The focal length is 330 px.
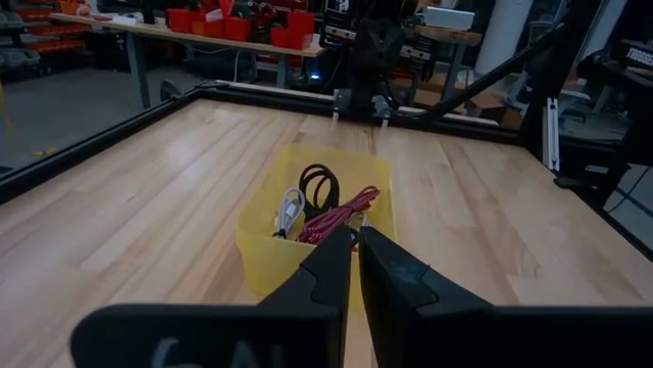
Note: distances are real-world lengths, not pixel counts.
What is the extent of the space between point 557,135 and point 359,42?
0.453 m

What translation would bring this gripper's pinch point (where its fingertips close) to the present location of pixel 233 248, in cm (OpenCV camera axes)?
(-10.4, 4.1, 21.5)

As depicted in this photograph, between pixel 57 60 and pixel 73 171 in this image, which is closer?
pixel 73 171

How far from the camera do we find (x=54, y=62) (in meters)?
3.528

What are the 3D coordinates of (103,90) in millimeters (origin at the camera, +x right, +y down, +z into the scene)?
(-2319, -996, 3361)

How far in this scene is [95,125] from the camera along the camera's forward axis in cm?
260.5

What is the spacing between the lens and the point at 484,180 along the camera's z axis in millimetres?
545

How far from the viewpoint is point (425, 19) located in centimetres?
221.8

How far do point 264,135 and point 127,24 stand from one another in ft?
7.862

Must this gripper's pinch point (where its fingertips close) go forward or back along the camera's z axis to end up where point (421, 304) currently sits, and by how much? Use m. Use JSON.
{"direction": "back", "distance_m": 0.049}

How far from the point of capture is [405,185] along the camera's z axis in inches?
19.42

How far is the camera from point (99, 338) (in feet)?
0.112

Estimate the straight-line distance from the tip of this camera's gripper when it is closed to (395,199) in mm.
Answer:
352

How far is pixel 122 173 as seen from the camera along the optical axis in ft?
1.375

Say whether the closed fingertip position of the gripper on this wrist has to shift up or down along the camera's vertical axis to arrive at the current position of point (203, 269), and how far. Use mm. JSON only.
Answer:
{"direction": "down", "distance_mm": 54}

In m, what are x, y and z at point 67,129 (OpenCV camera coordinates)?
(-1.993, -0.443, 2.491)

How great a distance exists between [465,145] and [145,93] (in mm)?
2950

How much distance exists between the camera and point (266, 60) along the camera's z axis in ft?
11.137

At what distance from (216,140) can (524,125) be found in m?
0.640

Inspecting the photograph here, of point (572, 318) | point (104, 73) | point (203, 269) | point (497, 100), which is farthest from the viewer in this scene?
point (104, 73)

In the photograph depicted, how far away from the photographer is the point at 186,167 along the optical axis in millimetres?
455

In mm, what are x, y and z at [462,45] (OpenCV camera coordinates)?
(909, -965, 2233)

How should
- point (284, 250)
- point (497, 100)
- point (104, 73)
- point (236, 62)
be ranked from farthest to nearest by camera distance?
point (104, 73) > point (497, 100) > point (236, 62) > point (284, 250)

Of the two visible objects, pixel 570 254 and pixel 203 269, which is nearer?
pixel 203 269

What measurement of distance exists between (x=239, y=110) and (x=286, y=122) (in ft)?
0.363

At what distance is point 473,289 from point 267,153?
0.352 m

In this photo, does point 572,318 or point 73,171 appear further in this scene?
point 73,171
